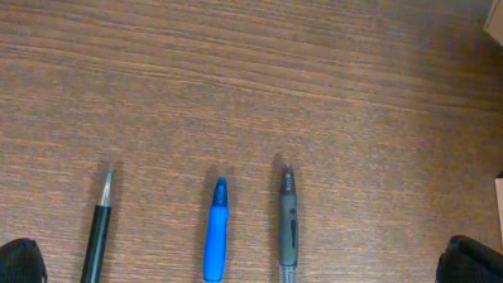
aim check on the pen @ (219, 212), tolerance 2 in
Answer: no
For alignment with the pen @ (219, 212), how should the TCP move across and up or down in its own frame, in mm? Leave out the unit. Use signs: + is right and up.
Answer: -16, -79
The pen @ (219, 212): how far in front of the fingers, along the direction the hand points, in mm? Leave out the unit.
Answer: 113
